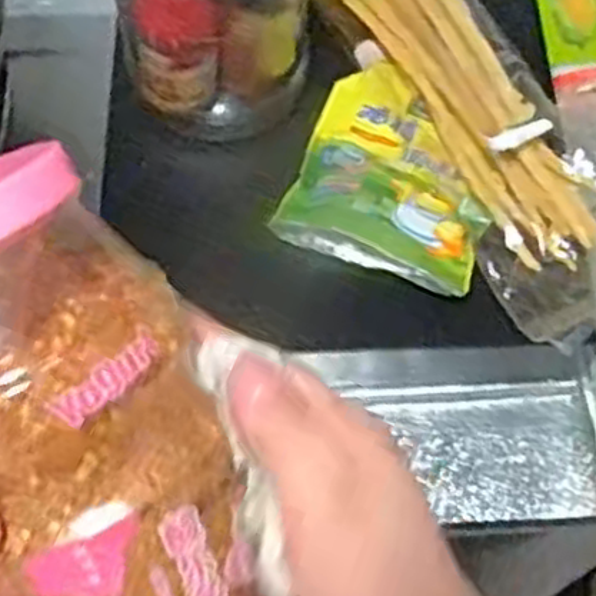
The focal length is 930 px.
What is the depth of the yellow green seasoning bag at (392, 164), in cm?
67.2
